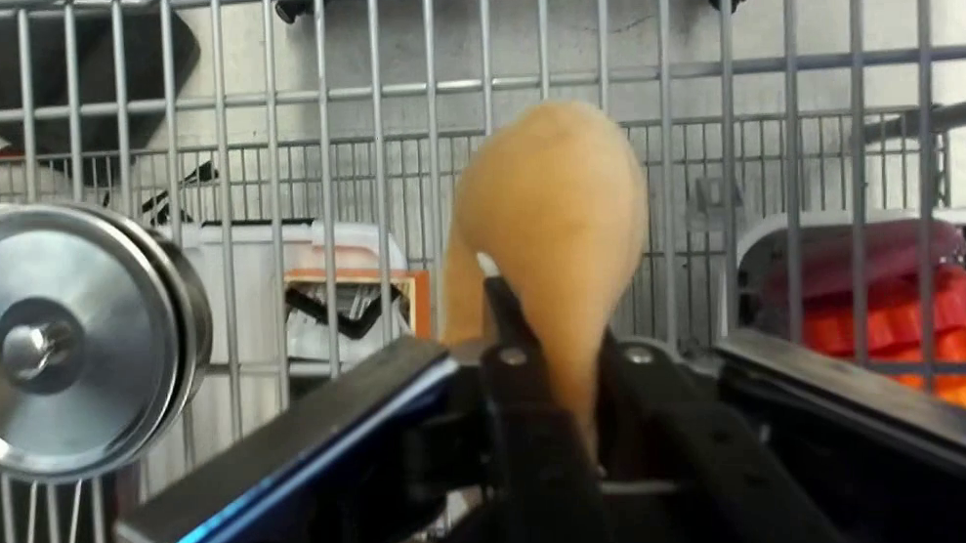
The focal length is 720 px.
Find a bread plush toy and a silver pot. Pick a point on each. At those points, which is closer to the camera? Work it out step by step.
Bread plush toy: pixel (552, 195), depth ~ 14.5 cm
Silver pot: pixel (61, 310), depth ~ 24.7 cm
Depths: 14.5 < 24.7
Answer: bread plush toy
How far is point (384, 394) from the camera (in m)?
0.114
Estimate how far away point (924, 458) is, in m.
0.100
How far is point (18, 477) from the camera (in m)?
0.249
